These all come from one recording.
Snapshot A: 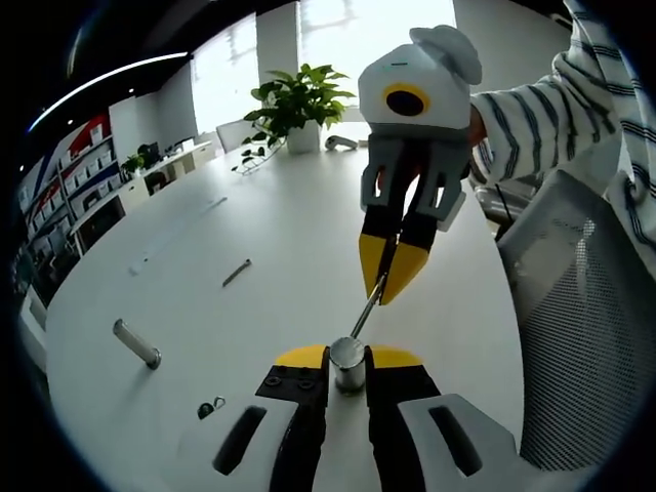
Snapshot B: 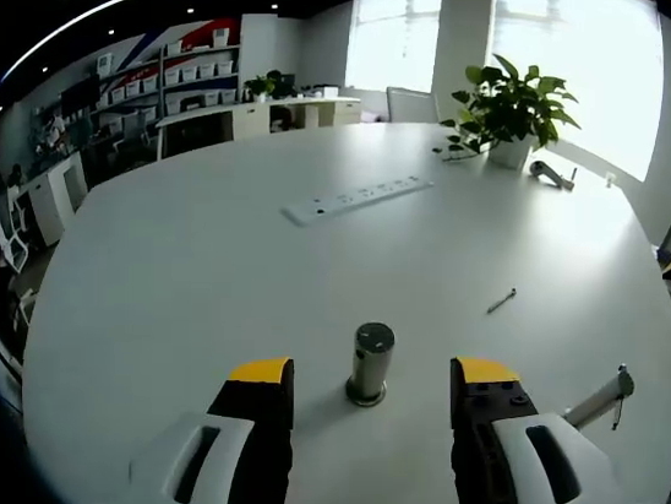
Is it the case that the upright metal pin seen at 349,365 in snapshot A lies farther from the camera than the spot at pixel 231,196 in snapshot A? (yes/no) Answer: no
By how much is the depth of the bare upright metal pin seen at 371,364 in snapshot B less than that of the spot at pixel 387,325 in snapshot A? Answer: 3 inches
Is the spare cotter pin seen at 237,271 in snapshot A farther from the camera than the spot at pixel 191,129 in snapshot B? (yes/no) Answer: no
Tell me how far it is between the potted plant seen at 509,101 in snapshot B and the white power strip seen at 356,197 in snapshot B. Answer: 23 inches
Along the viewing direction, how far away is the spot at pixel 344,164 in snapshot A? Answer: 24 inches
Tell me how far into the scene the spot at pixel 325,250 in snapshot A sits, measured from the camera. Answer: 11 inches
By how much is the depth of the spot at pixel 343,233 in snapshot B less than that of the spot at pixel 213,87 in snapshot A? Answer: 80 inches
